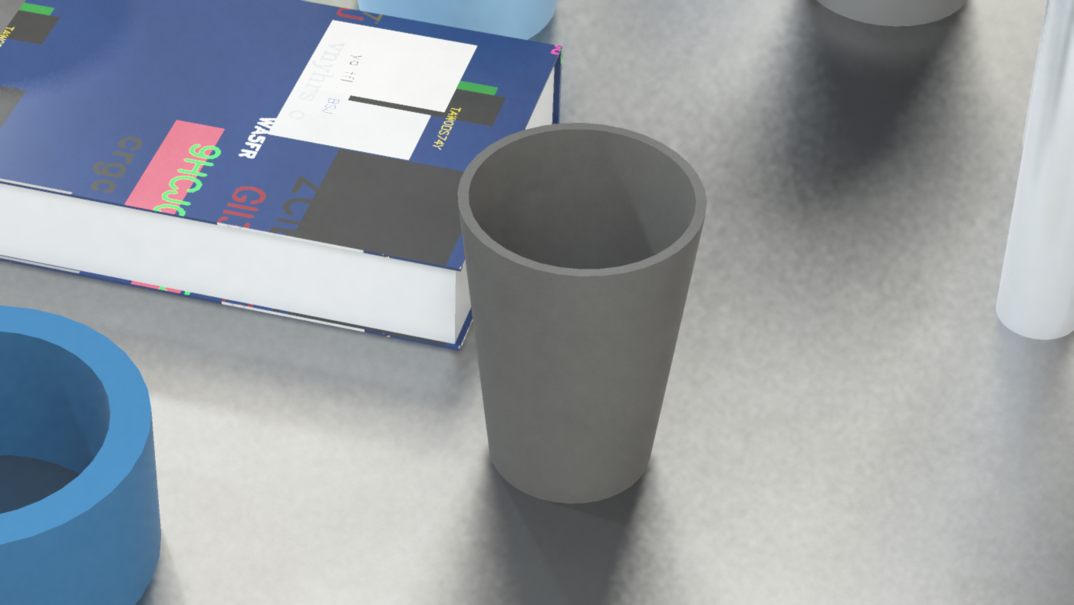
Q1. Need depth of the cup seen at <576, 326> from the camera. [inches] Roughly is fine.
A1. Somewhere near 30 inches.

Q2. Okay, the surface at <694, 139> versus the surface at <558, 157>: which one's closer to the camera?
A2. I'd say the surface at <558, 157>.

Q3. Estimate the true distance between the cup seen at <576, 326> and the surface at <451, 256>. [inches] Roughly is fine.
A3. Estimated: 4 inches.

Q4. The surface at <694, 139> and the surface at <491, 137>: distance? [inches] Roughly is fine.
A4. Just about 3 inches.

